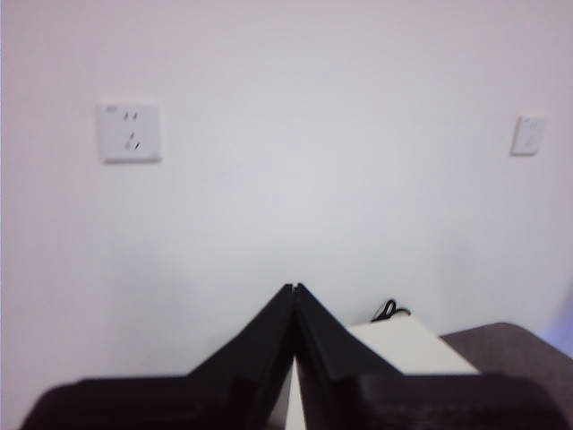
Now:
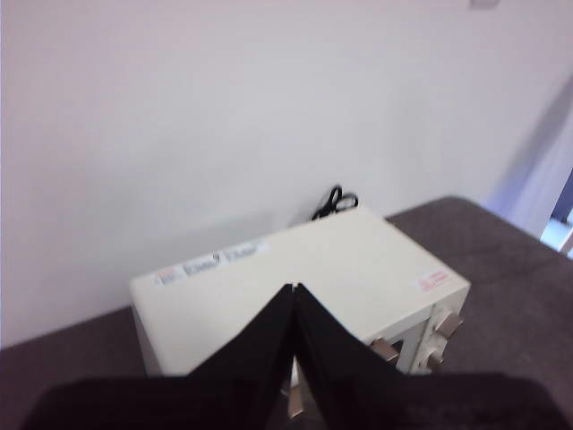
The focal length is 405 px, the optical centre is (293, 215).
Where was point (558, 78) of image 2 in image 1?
out of view
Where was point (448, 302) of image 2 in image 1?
hidden
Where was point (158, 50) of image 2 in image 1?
[263, 187]
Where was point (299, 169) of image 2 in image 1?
[358, 281]
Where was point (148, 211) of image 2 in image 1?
[236, 303]
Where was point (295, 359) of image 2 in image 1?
on the gripper
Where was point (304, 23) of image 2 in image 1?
[368, 172]
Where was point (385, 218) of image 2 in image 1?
[440, 336]
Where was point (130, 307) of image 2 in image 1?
hidden
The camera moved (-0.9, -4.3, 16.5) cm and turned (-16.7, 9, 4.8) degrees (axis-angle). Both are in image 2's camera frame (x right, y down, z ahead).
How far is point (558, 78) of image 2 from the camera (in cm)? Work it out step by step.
Same point in image 1: out of view, so can't triangulate
Depth ~ 108.0 cm
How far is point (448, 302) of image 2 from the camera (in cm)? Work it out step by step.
Same point in image 1: hidden, so can't triangulate
Depth ~ 49.6 cm
